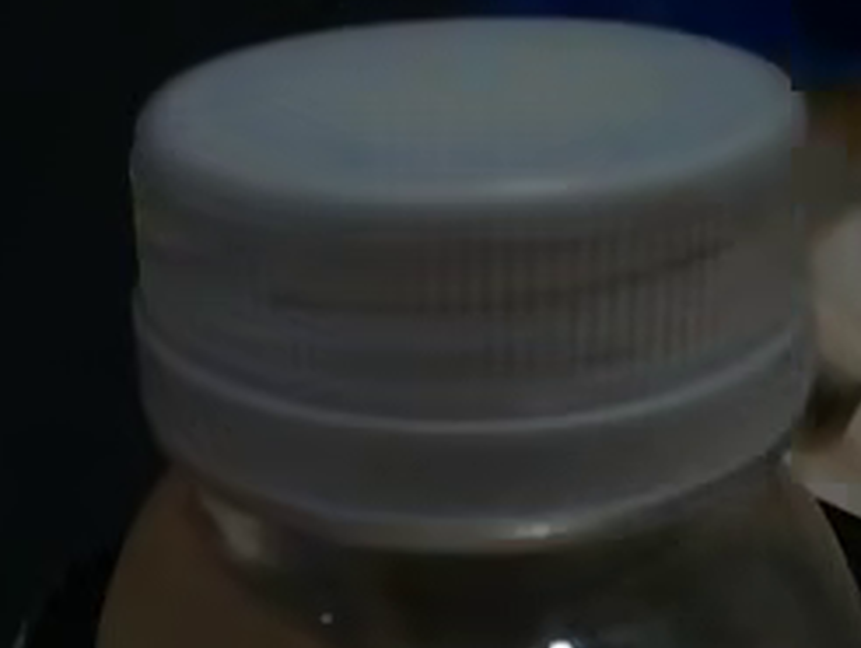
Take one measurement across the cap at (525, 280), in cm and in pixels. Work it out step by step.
Actual size ~ 3.2 cm
Opposite edges: (140, 290), (802, 273)
Size in the image = sqrt((802 - 140)**2 + (290 - 273)**2) = 662 px
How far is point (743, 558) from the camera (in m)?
0.07
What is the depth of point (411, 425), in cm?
6.2
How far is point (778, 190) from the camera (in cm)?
6.6
